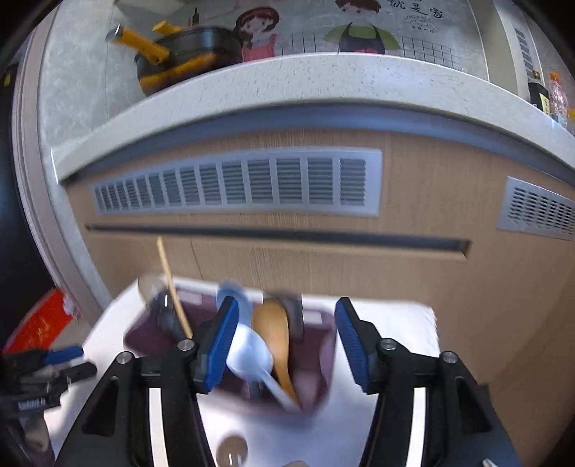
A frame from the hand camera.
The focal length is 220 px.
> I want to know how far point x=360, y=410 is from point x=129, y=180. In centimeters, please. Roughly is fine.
Close to 48cm.
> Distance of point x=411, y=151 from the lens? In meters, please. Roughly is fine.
It's about 0.20m away.
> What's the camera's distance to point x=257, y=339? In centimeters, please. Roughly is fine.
I'd say 15cm.
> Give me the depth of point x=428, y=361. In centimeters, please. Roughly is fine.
It's roughly 7cm from the lens.
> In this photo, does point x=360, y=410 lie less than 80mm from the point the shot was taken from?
no
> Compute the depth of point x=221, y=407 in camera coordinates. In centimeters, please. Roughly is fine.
I'd say 19cm.
